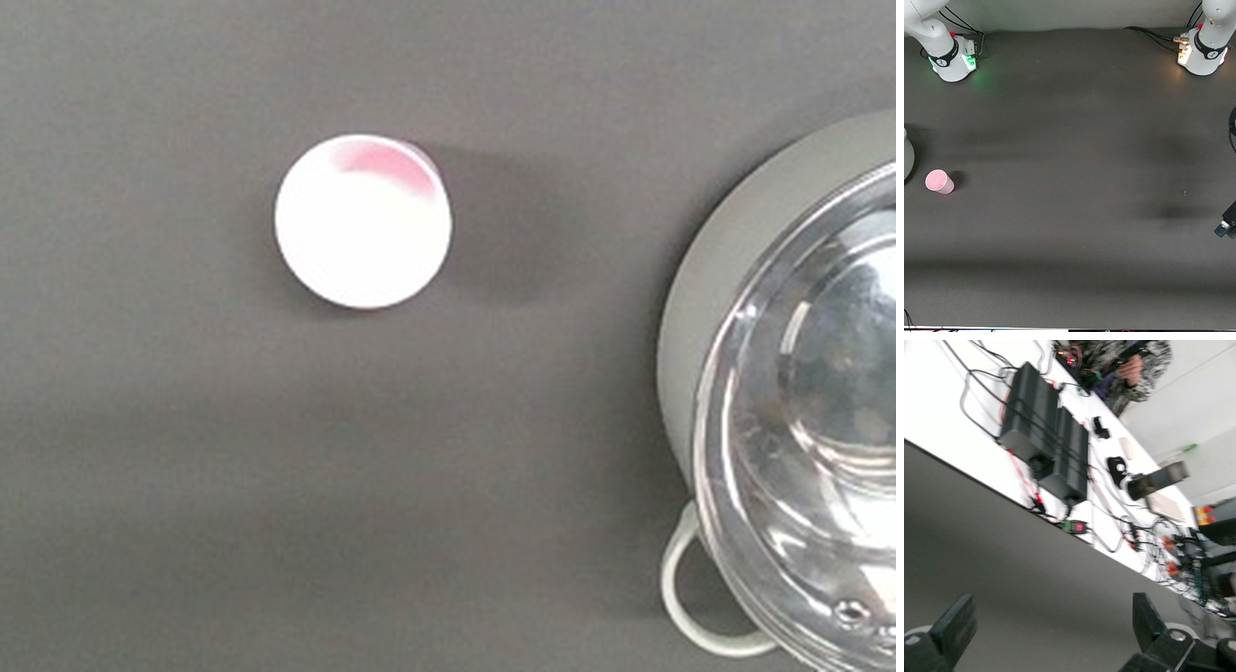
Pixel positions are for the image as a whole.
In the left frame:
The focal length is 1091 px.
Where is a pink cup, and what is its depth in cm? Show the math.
Location: (361, 220)
Endpoints: (274, 222), (451, 222)
Apparent size = 451 - 274 = 177 px
True size ≈ 7.8 cm
Distance = focal length * true size / apparent size = 1091 * 7.8 / 177 = 48.1 cm
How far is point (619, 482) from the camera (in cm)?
59.6
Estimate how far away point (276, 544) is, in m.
0.607
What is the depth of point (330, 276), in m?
0.483
